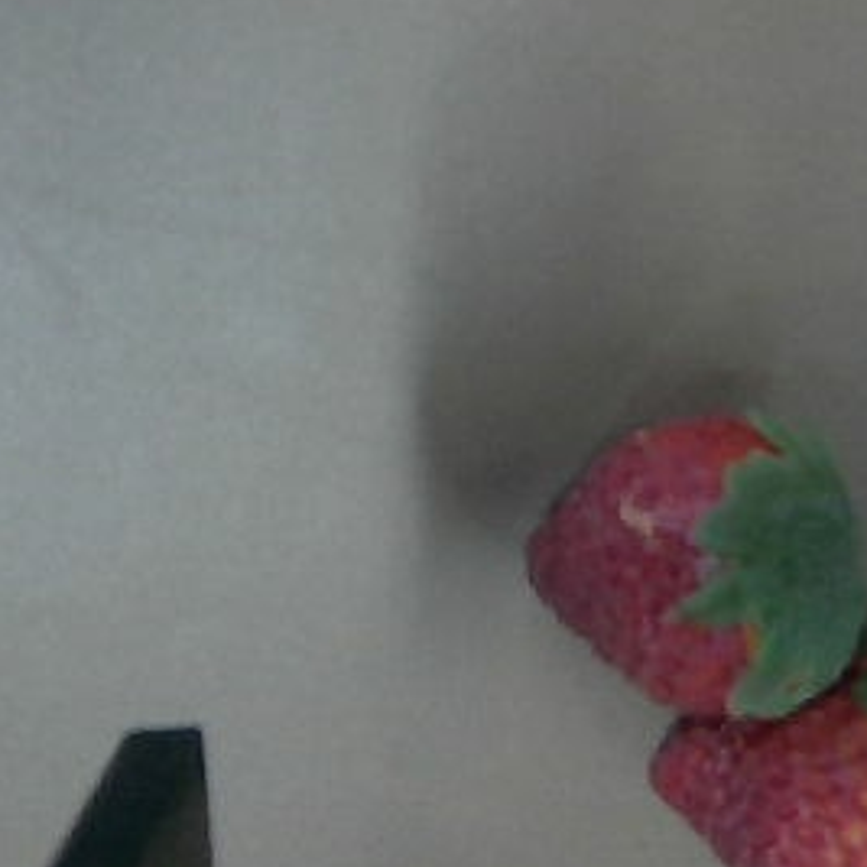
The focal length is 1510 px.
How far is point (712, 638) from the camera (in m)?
0.15
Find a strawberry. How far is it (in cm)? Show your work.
Position in the image: (703, 556)
Endpoints: (601, 451), (842, 669)
Size in the image = √((842 - 601)² + (669 - 451)²) = 325 px
Real size ≈ 3.3 cm
Depth = focal length × real size / size in the image = 1510 × 3.3 / 325 = 15.3 cm
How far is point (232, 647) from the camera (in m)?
0.18
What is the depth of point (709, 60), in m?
0.16
